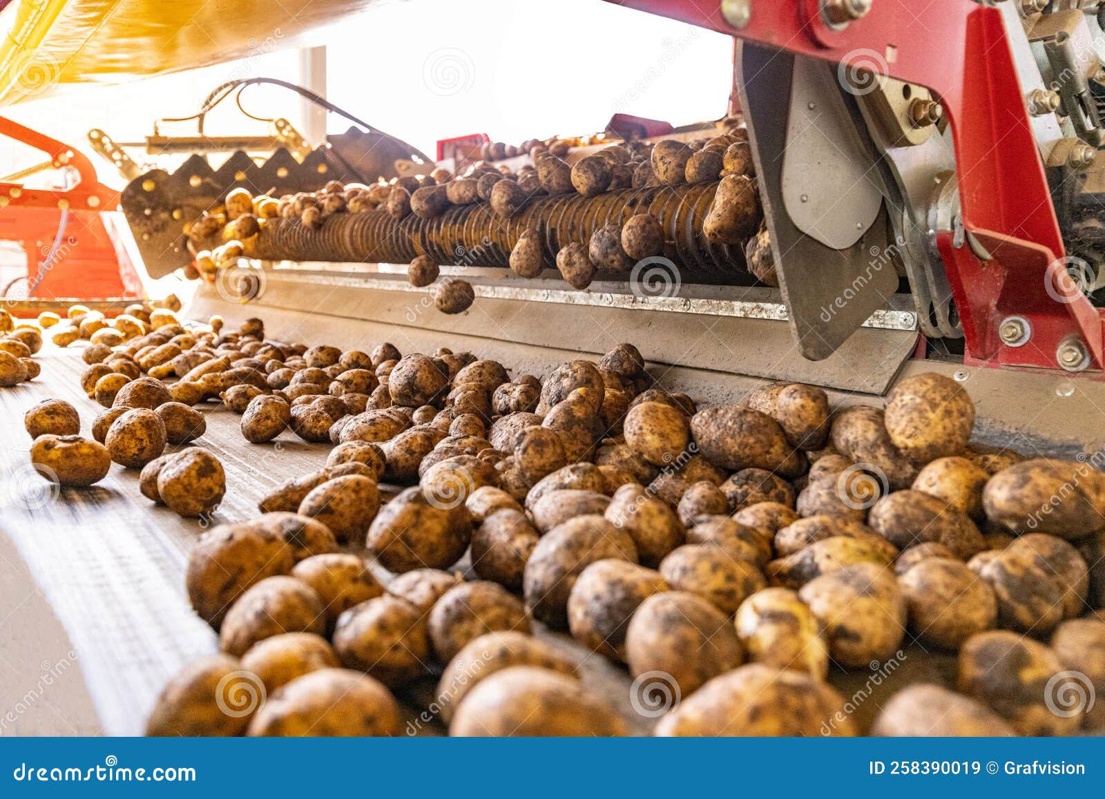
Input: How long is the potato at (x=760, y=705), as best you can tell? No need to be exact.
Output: 10 centimeters
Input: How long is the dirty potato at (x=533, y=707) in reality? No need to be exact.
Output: 8 centimeters
